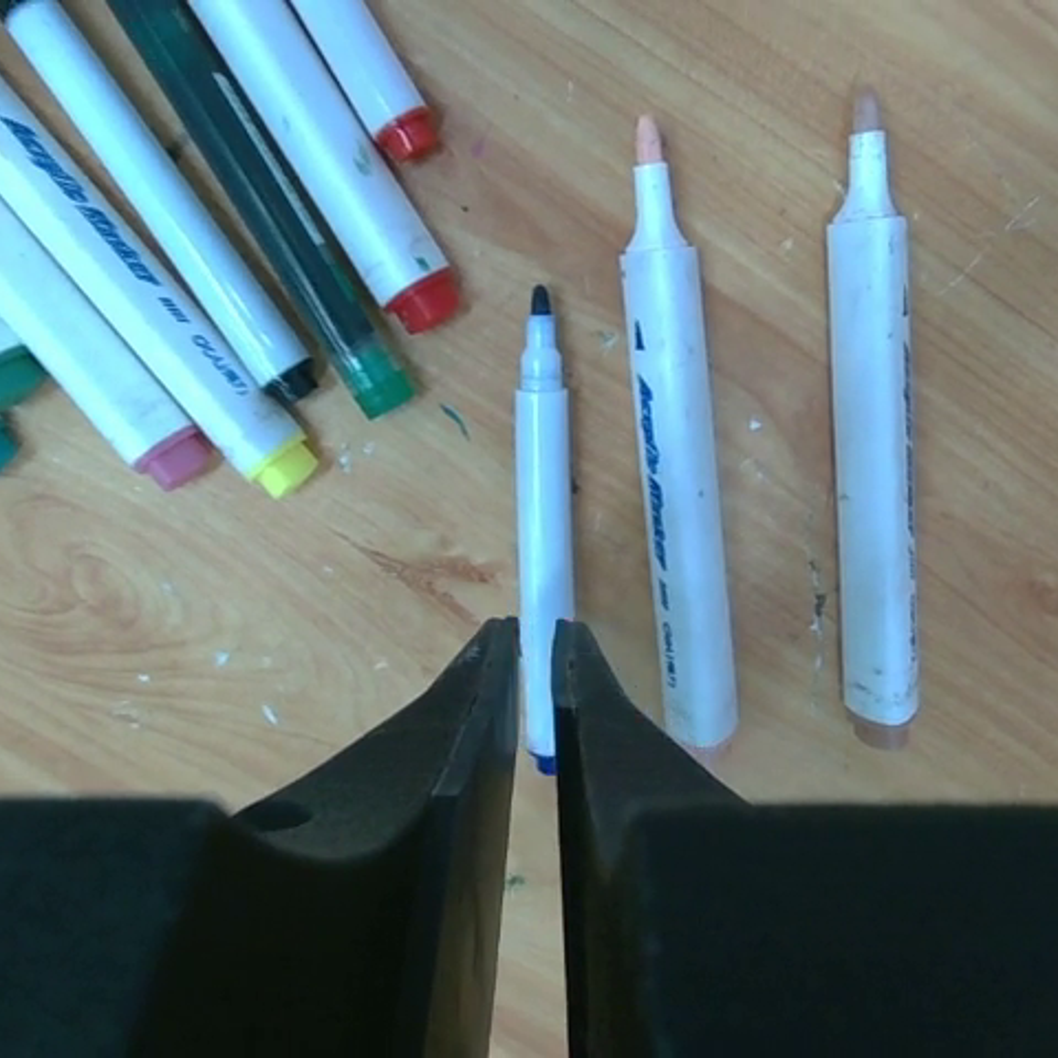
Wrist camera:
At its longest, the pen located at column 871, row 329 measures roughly 115 mm.
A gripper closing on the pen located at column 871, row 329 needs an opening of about 12 mm.
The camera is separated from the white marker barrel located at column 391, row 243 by 150 mm.
